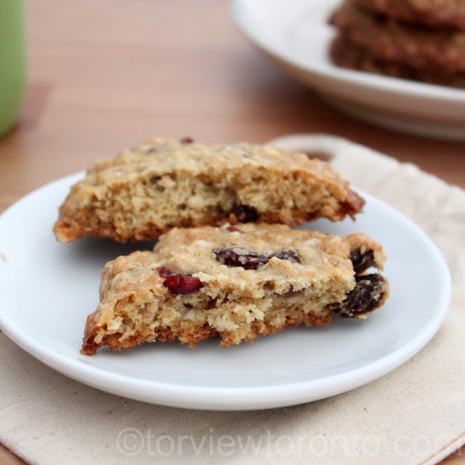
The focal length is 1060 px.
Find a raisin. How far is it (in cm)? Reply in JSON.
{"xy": [240, 258], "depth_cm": 25.8}
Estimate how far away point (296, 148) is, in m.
0.367
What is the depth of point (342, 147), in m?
0.363
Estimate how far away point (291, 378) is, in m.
0.241
